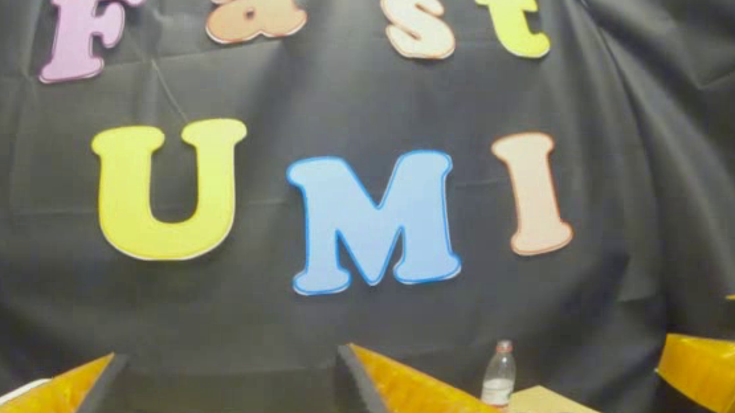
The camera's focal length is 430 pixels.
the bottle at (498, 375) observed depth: 78.1 cm
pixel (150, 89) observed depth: 86.1 cm
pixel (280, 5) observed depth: 99.1 cm
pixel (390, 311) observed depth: 91.4 cm
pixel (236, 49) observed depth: 93.5 cm
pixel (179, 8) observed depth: 93.3 cm
